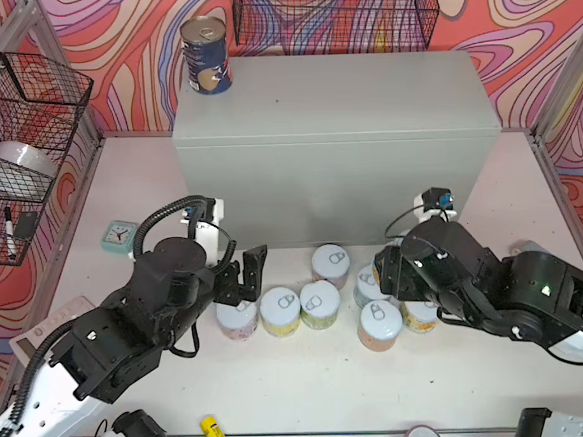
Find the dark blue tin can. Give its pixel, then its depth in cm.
(204, 37), 73.4 cm
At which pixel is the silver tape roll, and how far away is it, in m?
(20, 168), 0.713 m
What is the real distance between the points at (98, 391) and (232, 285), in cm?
19.8
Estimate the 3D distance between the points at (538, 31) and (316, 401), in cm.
92.7
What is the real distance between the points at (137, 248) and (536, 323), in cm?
39.5
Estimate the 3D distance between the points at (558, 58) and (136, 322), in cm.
110.4
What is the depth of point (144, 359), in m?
0.48
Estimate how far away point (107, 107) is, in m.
1.21
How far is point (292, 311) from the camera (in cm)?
86.9
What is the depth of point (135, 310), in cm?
50.0
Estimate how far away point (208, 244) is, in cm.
59.3
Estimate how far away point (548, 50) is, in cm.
110.5
